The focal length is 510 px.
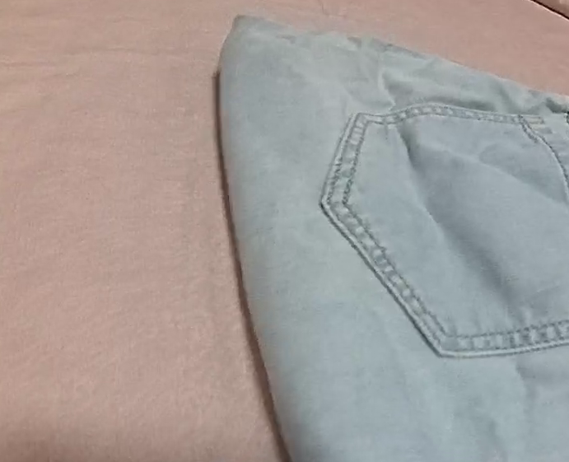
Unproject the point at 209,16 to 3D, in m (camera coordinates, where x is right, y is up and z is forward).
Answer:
(-0.045, 0.125, 0.273)

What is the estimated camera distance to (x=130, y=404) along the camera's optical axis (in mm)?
120

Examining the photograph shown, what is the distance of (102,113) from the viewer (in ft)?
0.64

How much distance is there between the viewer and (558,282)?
5.77 inches

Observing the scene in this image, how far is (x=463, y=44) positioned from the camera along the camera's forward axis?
33.8 cm

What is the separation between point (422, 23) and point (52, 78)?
10.01 inches

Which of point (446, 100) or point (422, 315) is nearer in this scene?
point (422, 315)

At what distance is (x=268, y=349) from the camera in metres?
0.13

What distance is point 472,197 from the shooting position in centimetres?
16.2

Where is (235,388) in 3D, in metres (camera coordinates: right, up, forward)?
(-0.014, -0.041, 0.129)

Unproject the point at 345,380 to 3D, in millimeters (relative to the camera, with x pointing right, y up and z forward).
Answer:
(15, -36, 120)

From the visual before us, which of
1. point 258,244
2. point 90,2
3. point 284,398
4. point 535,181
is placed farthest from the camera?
point 90,2

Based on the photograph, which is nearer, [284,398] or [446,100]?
[284,398]

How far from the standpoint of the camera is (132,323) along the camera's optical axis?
0.446 feet

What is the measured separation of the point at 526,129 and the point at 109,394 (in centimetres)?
18.3

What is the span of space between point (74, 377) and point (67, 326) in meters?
0.02

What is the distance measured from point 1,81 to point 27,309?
0.13m

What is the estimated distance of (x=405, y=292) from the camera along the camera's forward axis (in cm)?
14.0

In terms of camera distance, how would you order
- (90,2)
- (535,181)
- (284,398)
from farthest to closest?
(90,2)
(535,181)
(284,398)

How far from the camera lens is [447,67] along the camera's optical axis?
0.21 metres

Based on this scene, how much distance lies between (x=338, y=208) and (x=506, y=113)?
0.10 meters

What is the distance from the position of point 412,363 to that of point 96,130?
14.4cm

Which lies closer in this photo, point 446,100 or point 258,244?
point 258,244
